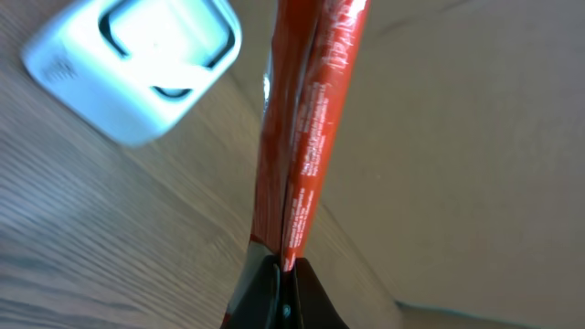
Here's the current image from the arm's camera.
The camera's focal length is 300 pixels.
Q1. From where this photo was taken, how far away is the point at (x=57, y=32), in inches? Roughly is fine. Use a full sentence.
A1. From the viewpoint of this photo, the point at (x=57, y=32) is 7 inches away.

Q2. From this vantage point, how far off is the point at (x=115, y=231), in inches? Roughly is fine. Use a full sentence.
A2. The camera depth at the point at (x=115, y=231) is 9 inches.

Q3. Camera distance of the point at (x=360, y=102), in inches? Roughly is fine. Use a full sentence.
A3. The camera sees the point at (x=360, y=102) at a depth of 13 inches.

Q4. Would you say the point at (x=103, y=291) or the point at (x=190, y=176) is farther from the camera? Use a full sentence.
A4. Ranking the point at (x=103, y=291) and the point at (x=190, y=176) by depth, the farther comes out as the point at (x=190, y=176).

